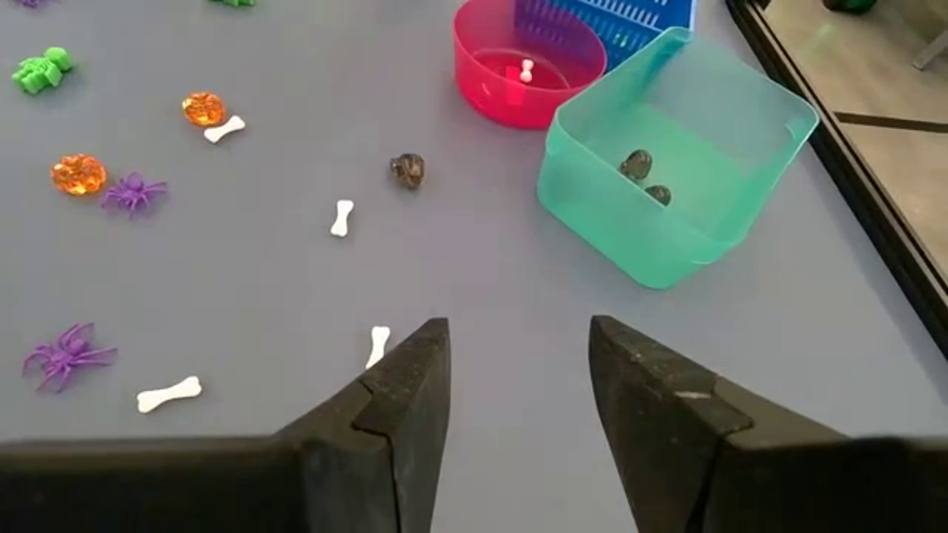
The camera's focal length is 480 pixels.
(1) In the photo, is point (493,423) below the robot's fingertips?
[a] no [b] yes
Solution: [b] yes
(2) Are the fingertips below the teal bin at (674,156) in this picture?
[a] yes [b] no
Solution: [a] yes
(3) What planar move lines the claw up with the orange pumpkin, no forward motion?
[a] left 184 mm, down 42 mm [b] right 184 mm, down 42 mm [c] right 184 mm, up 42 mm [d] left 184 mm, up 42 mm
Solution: [d] left 184 mm, up 42 mm
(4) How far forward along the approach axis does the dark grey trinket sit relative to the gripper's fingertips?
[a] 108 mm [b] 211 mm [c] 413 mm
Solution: [b] 211 mm
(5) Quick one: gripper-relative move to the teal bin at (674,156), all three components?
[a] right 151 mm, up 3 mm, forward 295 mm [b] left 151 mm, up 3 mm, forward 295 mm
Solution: [a] right 151 mm, up 3 mm, forward 295 mm
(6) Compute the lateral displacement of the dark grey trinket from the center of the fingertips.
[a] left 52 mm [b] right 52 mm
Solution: [a] left 52 mm
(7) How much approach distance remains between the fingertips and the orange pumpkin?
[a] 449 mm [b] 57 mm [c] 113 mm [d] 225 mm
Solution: [d] 225 mm
